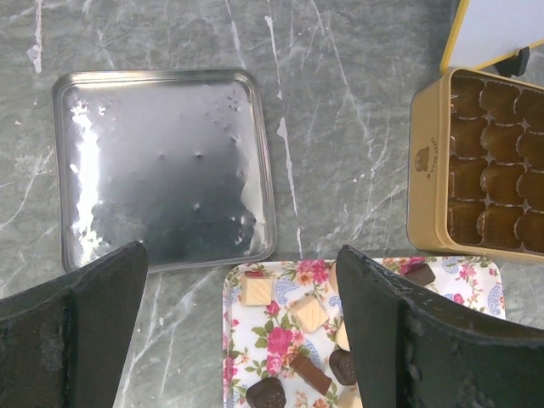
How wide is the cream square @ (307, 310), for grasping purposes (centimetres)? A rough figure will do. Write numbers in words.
Three centimetres.
